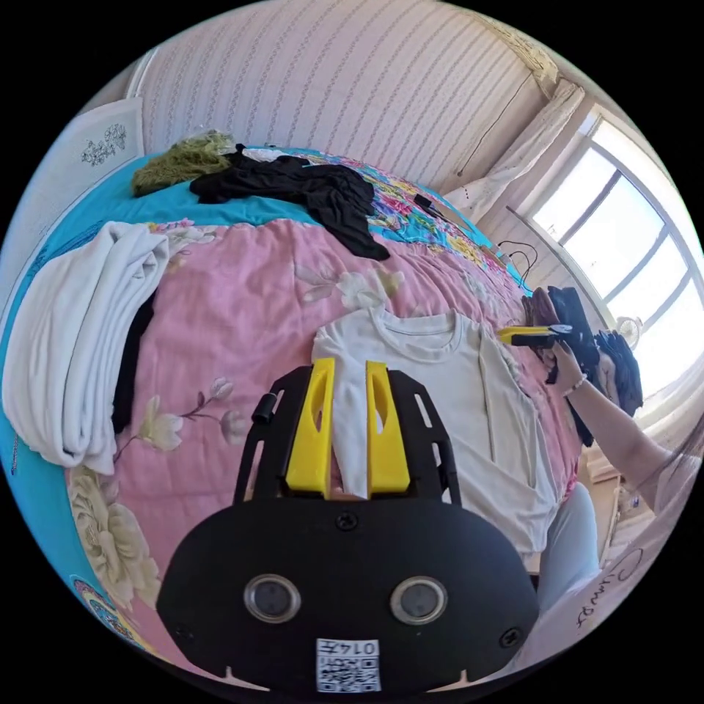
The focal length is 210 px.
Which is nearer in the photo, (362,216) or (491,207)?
(362,216)

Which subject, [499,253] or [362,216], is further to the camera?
[499,253]

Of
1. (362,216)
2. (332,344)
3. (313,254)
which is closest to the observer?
(332,344)

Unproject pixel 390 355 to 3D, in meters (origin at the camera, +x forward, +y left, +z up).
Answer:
(0.351, -0.060, 0.005)

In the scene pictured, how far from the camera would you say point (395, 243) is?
1.896 ft

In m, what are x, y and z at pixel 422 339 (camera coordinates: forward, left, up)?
(0.406, -0.137, 0.038)

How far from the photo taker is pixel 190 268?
0.867ft

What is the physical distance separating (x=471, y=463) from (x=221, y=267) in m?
0.545

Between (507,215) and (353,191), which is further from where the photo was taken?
(507,215)

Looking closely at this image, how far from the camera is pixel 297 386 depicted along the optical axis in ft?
0.319

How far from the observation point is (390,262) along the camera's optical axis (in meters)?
0.468

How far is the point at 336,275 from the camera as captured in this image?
0.380 meters

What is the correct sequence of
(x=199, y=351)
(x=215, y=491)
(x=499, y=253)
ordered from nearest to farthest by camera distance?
(x=215, y=491) → (x=199, y=351) → (x=499, y=253)

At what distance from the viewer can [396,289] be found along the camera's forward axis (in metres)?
0.436

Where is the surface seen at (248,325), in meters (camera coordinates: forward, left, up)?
(0.269, 0.151, 0.047)

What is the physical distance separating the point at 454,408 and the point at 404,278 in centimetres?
30.7

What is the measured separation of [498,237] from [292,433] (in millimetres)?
2662

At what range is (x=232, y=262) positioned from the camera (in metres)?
0.307

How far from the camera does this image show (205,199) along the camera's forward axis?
386 millimetres

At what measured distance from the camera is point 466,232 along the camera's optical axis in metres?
1.124

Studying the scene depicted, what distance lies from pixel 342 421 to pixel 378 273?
334 mm

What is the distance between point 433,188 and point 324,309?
226.5cm

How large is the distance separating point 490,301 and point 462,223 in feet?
3.517
